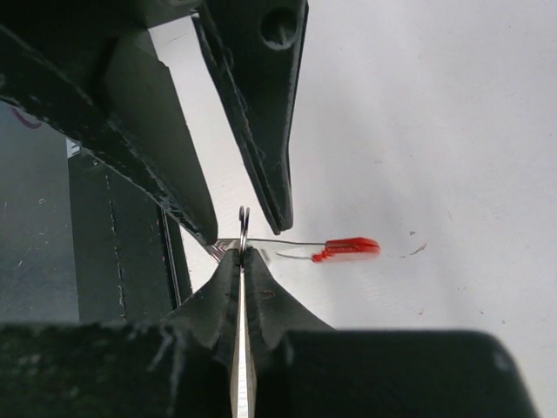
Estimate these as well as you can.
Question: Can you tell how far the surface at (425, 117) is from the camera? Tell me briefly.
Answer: Estimated at 38.5 cm.

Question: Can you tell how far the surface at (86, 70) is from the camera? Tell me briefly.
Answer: Estimated at 7.9 cm.

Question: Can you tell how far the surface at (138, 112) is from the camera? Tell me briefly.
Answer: Estimated at 10.1 cm.

